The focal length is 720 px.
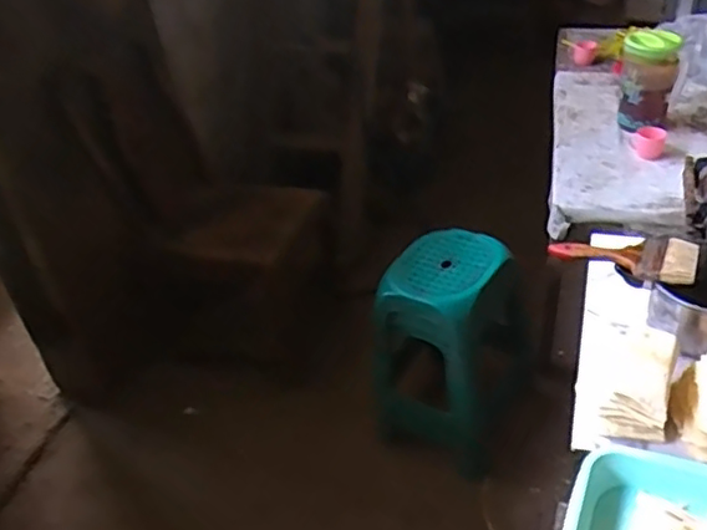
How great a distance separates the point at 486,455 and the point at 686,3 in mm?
1696

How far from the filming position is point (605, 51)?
8.869ft

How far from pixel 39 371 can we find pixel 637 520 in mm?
2129

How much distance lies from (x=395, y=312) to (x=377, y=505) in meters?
0.522

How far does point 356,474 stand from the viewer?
6.403 feet

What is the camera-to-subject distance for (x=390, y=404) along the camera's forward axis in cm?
201.0

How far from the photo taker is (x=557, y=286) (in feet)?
6.415

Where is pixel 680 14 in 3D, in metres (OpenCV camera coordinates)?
(1.134, -0.871, 2.418)

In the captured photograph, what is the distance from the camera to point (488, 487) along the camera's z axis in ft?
5.934

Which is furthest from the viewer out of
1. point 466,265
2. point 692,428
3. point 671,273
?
point 466,265

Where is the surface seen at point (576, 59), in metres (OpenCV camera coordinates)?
(0.799, -0.736, 2.517)

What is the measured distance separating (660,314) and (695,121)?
1393 mm

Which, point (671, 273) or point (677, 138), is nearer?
point (671, 273)

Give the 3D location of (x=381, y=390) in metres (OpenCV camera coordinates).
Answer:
(0.080, 0.349, 2.014)

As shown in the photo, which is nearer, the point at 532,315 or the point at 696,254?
the point at 696,254

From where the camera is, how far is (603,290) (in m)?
1.138

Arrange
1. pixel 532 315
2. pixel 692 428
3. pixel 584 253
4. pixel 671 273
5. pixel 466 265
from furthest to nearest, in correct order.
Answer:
1. pixel 532 315
2. pixel 466 265
3. pixel 584 253
4. pixel 671 273
5. pixel 692 428

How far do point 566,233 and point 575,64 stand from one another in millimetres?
978

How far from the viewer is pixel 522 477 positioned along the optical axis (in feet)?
5.772

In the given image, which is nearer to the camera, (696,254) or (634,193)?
(696,254)

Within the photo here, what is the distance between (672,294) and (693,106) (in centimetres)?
147.3

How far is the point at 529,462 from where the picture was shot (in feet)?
5.775

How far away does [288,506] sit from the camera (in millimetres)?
1947
